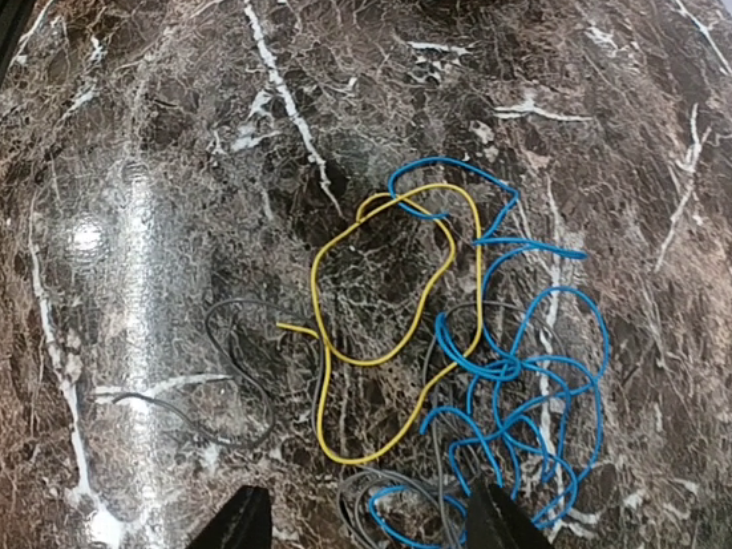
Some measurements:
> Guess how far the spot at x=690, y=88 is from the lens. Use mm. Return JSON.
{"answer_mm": 286}
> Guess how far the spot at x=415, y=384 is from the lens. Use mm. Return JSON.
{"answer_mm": 206}
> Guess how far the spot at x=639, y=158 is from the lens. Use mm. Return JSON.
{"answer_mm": 256}
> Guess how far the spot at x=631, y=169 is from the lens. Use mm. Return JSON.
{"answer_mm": 253}
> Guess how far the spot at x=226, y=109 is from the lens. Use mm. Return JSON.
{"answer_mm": 242}
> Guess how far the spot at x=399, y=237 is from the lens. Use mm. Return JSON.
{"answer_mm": 227}
